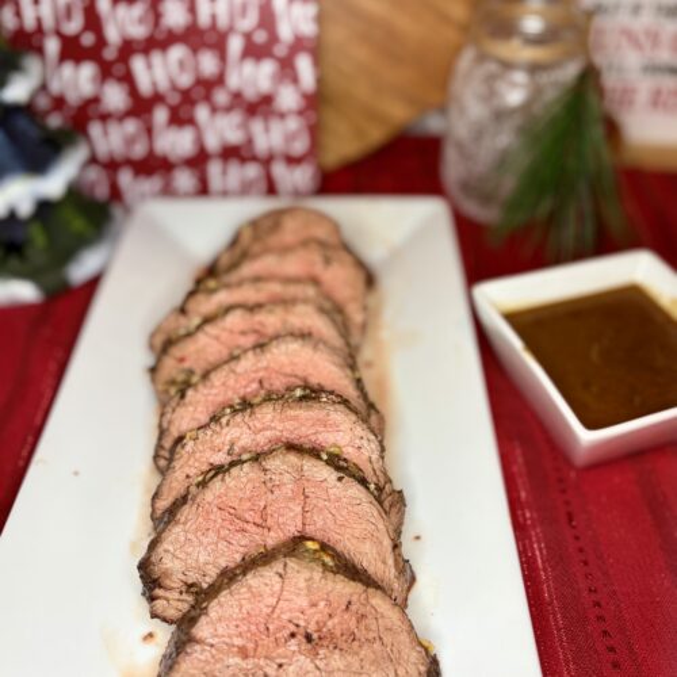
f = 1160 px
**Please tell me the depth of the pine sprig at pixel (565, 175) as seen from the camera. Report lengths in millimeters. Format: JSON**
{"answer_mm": 575}

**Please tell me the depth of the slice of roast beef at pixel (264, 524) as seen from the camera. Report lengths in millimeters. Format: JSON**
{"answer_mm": 430}

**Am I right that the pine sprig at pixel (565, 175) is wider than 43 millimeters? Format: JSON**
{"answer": true}

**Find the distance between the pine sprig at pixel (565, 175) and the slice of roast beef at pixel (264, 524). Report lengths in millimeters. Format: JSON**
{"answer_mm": 251}

